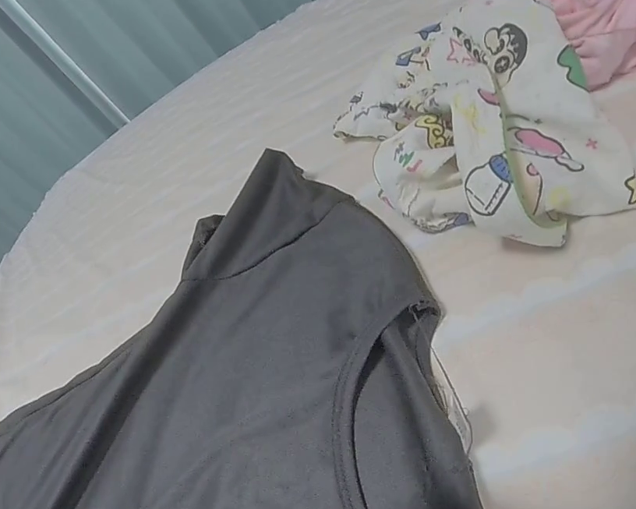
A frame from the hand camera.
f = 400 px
proximity winner the spot at pixel (164, 251) vs the spot at pixel (418, 192): the spot at pixel (418, 192)
depth reading for the spot at pixel (16, 98): 139 cm
camera depth of the spot at pixel (406, 196): 26 cm
the spot at pixel (517, 65) or the spot at pixel (460, 15) farther away: the spot at pixel (460, 15)
the spot at pixel (519, 302) observed depth: 21 cm
Euclidean distance the spot at pixel (519, 302) to the spot at pixel (164, 251): 38 cm
